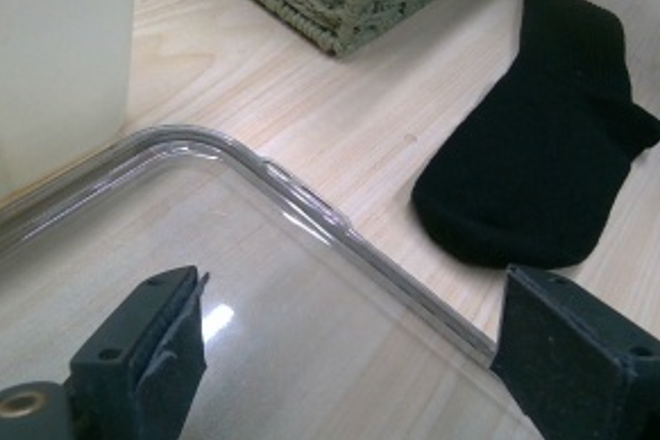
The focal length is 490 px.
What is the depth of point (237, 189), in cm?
17.7
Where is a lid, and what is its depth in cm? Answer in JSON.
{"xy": [359, 436], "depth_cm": 14.4}
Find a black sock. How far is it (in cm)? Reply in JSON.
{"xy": [522, 178], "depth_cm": 22.0}
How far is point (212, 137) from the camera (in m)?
0.18
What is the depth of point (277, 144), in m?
0.20
